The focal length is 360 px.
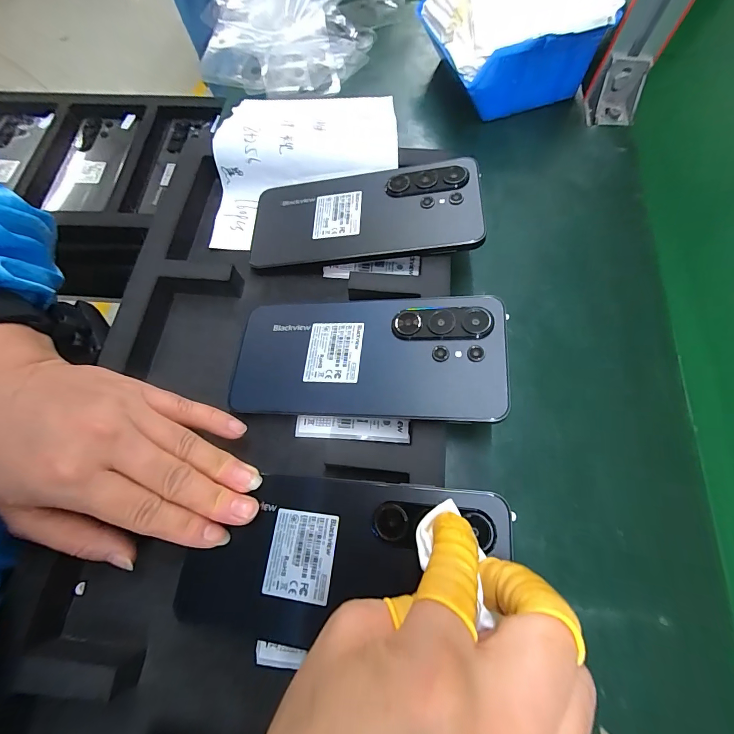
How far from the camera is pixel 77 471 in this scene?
0.559 feet

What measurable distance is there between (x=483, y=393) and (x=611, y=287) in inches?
6.26

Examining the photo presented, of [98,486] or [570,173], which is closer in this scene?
[98,486]

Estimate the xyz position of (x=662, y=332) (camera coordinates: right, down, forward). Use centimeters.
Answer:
(20.8, -2.5, 25.0)

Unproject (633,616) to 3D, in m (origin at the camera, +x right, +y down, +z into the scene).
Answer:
(0.146, 0.136, 0.197)

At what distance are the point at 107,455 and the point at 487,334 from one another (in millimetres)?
205

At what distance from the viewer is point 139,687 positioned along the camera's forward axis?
0.190m

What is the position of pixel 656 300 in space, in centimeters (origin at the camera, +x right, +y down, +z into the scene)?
(21.1, -4.9, 25.7)

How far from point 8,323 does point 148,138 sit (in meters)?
0.386

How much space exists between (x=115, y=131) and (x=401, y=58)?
39.3cm

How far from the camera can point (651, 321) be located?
0.831 ft

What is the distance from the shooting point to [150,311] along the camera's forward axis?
0.837ft

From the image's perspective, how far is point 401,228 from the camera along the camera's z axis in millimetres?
250

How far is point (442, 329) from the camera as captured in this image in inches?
8.39

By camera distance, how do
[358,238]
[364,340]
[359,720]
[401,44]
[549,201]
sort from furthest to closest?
[401,44] > [549,201] > [358,238] > [364,340] > [359,720]

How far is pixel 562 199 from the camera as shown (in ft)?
0.971

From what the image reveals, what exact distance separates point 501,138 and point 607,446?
0.281 meters

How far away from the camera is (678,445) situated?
22.3cm

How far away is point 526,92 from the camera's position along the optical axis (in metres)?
0.314

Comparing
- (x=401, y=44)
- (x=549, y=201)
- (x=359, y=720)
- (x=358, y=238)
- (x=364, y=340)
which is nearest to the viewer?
(x=359, y=720)

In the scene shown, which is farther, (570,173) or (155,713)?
(570,173)

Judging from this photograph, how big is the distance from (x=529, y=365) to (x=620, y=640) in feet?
0.524

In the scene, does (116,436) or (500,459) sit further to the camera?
(500,459)
